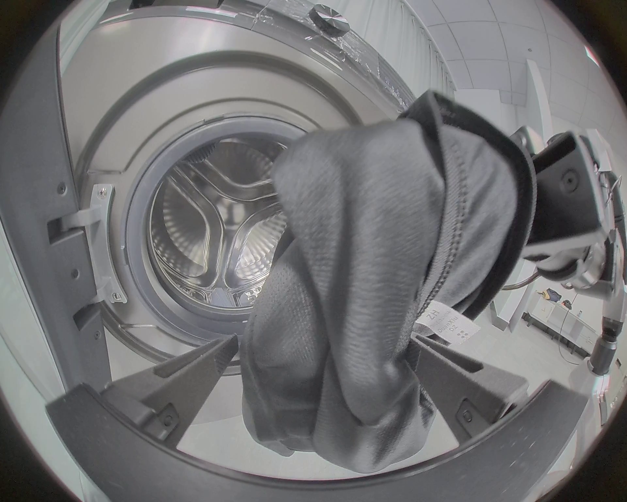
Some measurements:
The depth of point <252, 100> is 138 millimeters.
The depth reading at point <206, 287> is 453 millimeters.
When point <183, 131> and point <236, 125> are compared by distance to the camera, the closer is point <183, 131>.
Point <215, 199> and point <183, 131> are 302 millimeters apart.
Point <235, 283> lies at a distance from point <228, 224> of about 197 millimeters.
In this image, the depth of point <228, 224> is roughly 425 millimeters.
